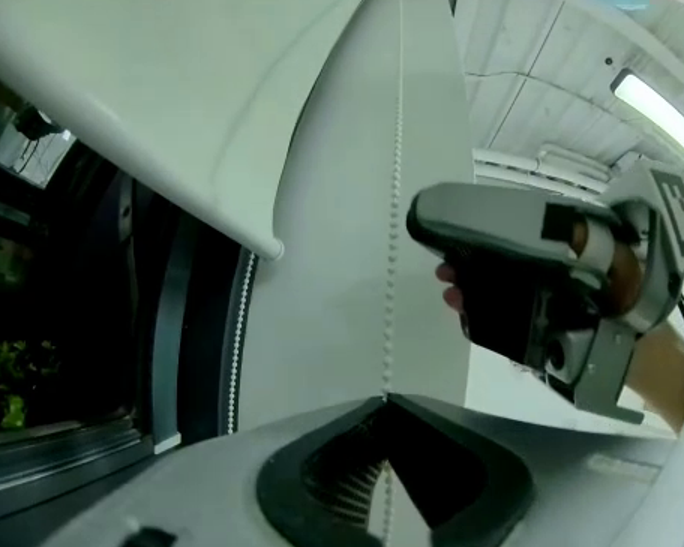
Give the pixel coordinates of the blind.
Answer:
(176, 44)

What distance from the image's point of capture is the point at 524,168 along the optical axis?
1.28m

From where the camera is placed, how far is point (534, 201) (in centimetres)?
7.9

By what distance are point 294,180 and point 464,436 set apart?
274mm

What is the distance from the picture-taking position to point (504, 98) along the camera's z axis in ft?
3.71

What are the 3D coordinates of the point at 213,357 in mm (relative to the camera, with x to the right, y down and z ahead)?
(-121, 76, 192)

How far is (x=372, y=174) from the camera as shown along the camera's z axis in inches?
9.51

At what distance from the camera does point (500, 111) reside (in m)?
1.24

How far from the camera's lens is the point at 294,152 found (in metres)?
0.27

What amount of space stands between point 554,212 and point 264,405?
0.27m

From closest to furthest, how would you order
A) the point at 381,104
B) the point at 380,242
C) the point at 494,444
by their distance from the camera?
the point at 494,444 < the point at 380,242 < the point at 381,104

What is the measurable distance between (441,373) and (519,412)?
1960 millimetres

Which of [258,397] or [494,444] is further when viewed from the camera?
[258,397]

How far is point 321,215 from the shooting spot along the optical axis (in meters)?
0.24

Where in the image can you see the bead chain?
[395, 194]

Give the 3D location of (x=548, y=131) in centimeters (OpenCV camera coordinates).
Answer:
(155.7, -117.6, 118.7)

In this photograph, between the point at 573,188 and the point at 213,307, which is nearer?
the point at 213,307

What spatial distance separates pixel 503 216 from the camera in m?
0.09

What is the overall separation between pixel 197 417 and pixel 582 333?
0.996 feet
